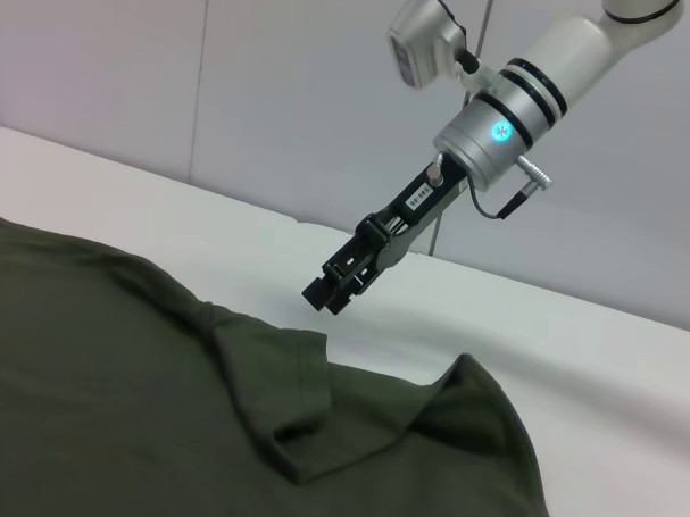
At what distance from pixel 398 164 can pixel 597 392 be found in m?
0.40

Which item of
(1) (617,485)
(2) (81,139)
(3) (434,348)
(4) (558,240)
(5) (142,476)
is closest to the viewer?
(5) (142,476)

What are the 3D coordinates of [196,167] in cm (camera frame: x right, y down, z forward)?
(-21.6, -13.2, 100.7)

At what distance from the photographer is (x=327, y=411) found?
475mm

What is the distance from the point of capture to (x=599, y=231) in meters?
0.81

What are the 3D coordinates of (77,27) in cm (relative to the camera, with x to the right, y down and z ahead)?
(-39.1, -33.8, 102.6)

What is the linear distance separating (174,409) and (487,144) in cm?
28.1

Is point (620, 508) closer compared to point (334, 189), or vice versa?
point (620, 508)

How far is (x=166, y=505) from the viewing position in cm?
36.3

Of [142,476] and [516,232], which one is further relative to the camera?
[516,232]

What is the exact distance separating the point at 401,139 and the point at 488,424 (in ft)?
1.58

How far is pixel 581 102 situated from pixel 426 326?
1.060 feet

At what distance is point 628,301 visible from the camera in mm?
812

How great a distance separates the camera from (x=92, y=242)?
69.5 centimetres

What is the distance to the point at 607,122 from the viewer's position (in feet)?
2.54

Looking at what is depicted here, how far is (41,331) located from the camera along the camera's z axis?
51.8cm

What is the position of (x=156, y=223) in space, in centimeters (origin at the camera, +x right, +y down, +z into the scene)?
(-22.3, -4.2, 81.9)

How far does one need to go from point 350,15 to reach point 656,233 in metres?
0.44

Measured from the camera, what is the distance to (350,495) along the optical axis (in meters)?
0.39

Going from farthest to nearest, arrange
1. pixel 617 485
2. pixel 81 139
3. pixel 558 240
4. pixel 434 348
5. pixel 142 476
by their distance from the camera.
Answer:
pixel 81 139, pixel 558 240, pixel 434 348, pixel 617 485, pixel 142 476

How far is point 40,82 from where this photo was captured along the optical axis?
42.34 inches

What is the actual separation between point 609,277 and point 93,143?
2.508 feet

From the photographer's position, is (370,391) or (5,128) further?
(5,128)
